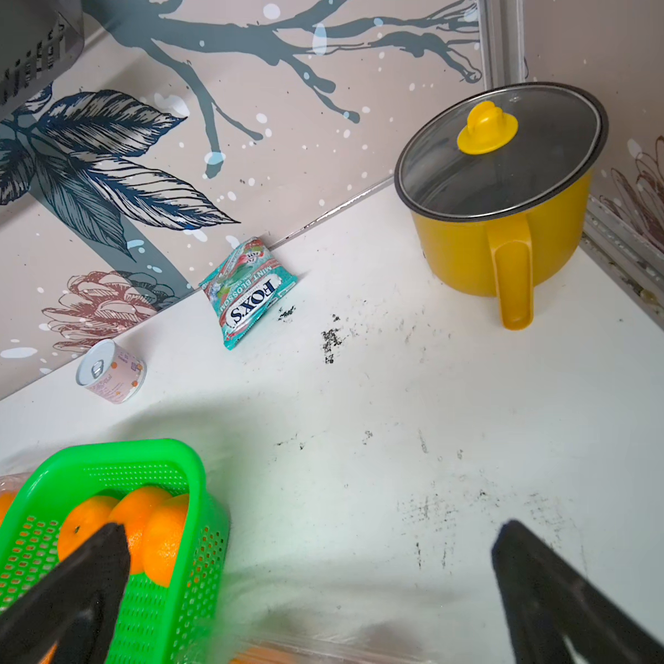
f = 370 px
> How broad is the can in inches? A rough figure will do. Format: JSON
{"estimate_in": 4}
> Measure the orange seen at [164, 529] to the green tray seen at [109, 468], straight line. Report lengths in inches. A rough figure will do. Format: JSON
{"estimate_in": 5}
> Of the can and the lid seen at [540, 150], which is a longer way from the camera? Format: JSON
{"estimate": "can"}
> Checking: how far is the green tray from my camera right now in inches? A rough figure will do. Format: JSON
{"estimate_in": 16}
